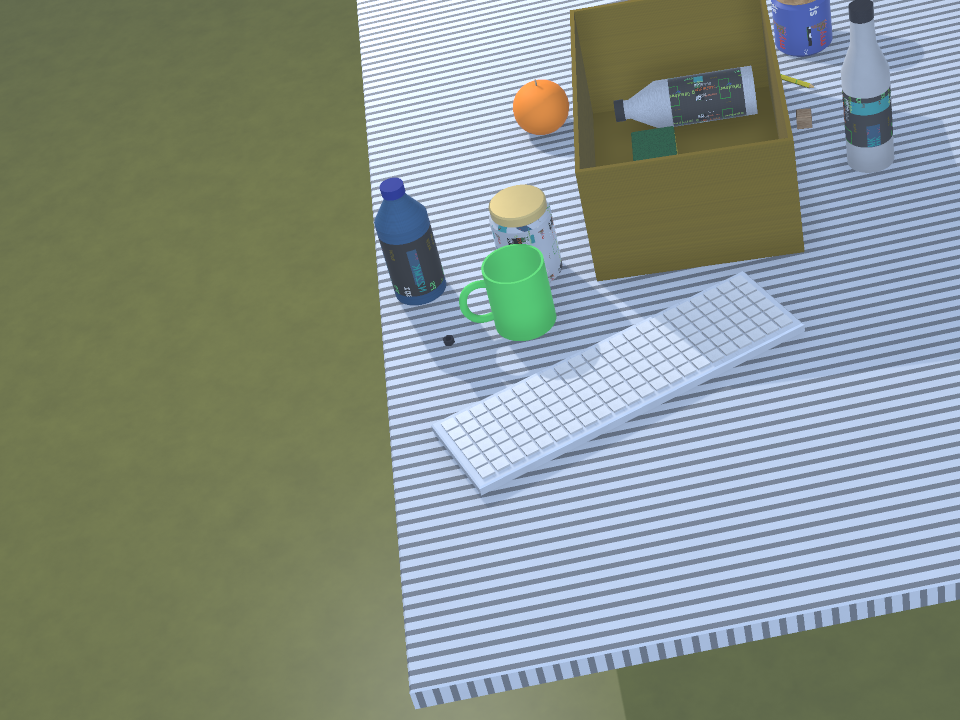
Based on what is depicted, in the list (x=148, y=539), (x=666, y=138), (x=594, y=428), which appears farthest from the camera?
(x=148, y=539)

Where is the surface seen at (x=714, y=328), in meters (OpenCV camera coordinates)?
(0.277, -0.037, 2.062)

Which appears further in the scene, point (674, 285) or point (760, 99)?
point (760, 99)

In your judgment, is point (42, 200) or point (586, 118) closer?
point (586, 118)

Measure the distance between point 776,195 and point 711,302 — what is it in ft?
0.496

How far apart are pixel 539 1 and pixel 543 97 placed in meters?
0.387

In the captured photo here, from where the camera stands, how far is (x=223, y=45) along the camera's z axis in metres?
4.295

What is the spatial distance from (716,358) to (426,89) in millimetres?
803

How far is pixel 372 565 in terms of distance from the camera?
113.57 inches

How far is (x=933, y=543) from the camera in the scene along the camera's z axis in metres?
1.776

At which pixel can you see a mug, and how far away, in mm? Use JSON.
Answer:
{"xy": [514, 293], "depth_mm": 2090}

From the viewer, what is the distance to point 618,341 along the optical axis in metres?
2.078

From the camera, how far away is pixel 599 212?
2126 mm

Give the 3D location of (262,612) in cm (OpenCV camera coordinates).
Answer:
(-35.6, 41.3, 285.5)

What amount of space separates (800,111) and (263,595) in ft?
3.928

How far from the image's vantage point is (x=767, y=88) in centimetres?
243.5

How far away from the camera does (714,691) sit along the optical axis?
255.8 cm

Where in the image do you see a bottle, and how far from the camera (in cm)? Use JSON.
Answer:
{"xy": [408, 246], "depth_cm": 217.2}

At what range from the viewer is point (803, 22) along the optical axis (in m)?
2.438
